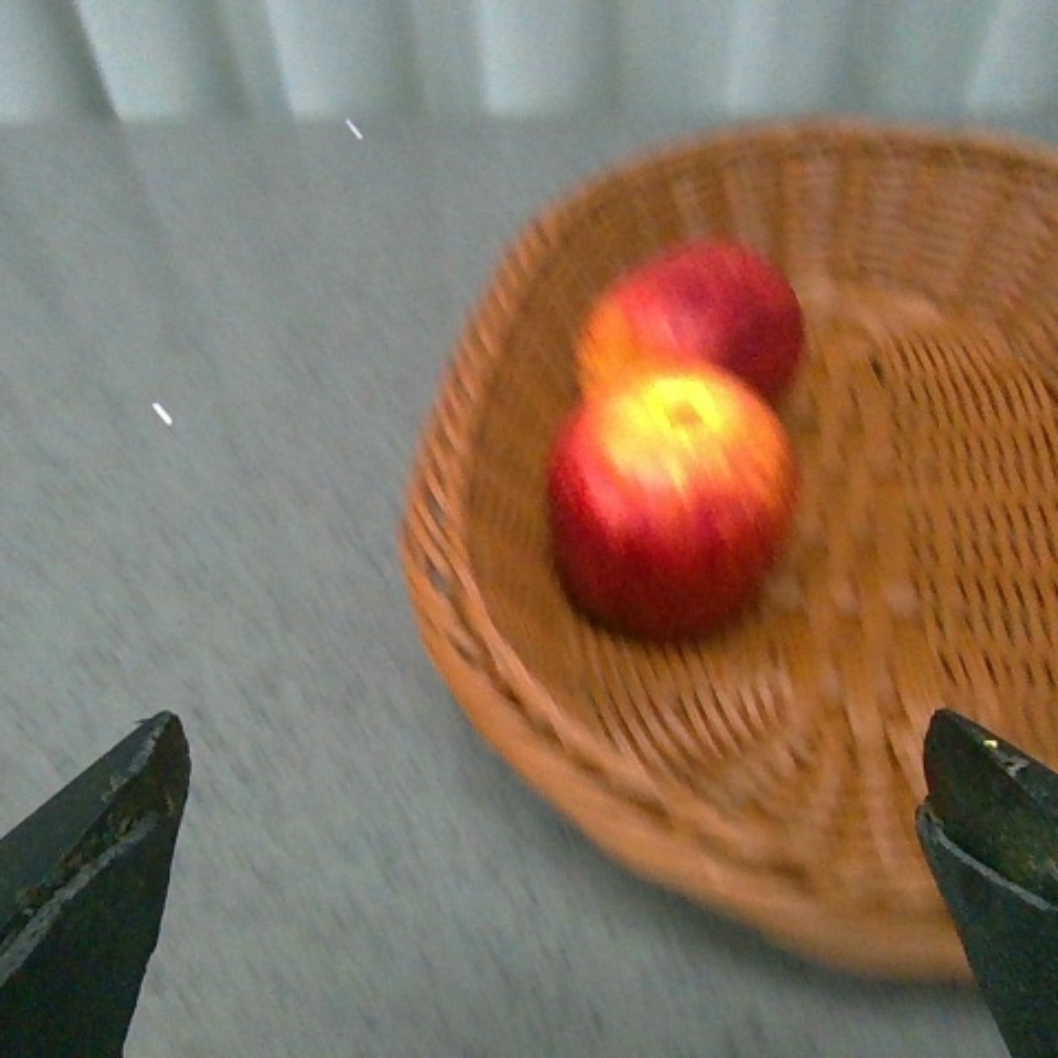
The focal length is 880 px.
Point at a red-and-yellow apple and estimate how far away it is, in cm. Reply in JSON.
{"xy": [673, 472], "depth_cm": 21.4}
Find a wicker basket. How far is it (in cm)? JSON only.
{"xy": [973, 567], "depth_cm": 25.8}
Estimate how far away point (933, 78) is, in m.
0.530
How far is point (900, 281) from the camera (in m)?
0.359
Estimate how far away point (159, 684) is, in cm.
27.4
